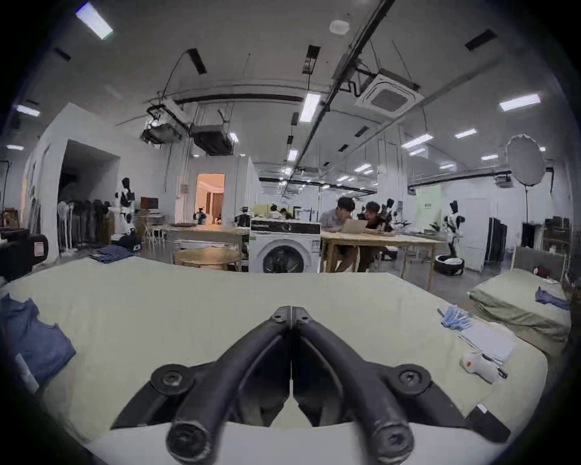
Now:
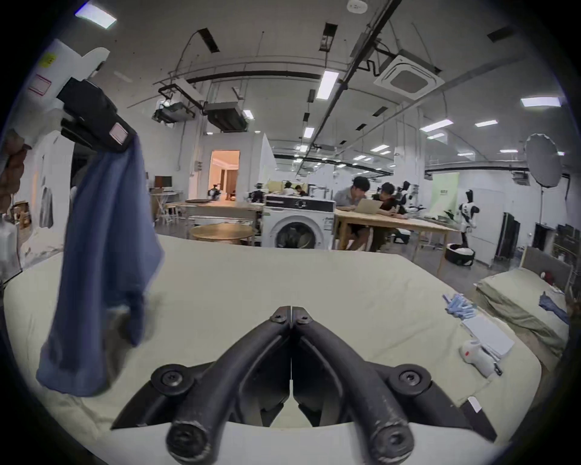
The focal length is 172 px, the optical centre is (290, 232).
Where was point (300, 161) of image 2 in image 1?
[285, 183]
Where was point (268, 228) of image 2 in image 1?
[255, 252]
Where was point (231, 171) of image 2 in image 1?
[217, 194]
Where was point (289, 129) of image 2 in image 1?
[273, 152]
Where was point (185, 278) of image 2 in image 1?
[172, 306]
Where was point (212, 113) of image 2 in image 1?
[198, 135]
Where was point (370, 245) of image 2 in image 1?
[358, 265]
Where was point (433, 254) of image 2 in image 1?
[422, 268]
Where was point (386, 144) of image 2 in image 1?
[369, 163]
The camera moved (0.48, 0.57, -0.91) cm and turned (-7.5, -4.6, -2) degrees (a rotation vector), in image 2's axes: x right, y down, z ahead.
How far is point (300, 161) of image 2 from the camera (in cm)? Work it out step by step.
Same point in image 1: (285, 183)
Lens distortion: small
With the camera's turn undone = (285, 183) rotated by (7.5, 4.6, 2) degrees = (301, 158)
Parallax in y = 158 - 161 = -3 px, too small to triangulate
Depth by eye: about 772.6 cm
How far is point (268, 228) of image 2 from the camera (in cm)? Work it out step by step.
Same point in image 1: (255, 252)
Lens distortion: small
With the camera's turn undone = (255, 252) rotated by (7.5, 4.6, 2) degrees = (269, 228)
Parallax in x = 269 - 268 = 1 px, too small to triangulate
Depth by eye: about 140.0 cm
